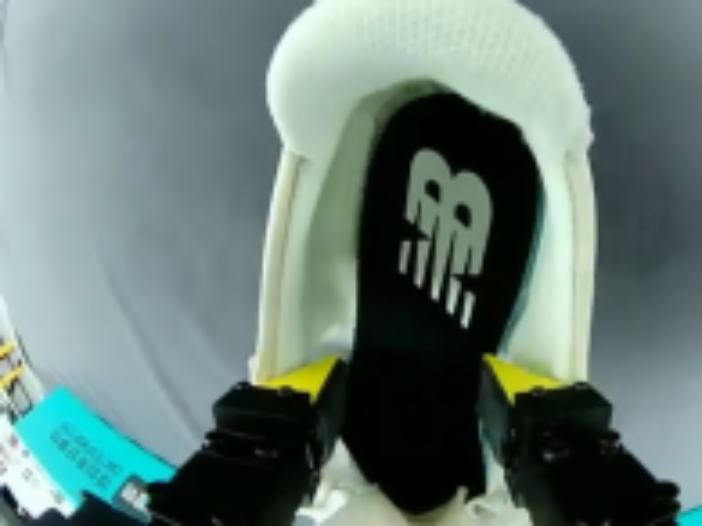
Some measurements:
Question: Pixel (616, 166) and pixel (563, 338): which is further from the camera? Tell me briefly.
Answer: pixel (616, 166)

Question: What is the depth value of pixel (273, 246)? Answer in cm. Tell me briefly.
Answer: Maybe 9.4 centimeters.

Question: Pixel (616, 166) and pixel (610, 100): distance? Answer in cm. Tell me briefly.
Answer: Best guess: 3.1 centimeters.

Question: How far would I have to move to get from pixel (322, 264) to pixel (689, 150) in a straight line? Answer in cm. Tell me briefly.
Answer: Estimated: 17.8 centimeters.

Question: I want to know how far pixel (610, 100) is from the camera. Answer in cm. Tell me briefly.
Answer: I'd say 11.0 centimeters.

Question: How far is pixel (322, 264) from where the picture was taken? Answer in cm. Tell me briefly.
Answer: Roughly 11.3 centimeters from the viewpoint.

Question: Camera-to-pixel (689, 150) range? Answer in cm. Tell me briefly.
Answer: It's 10.2 centimeters away.

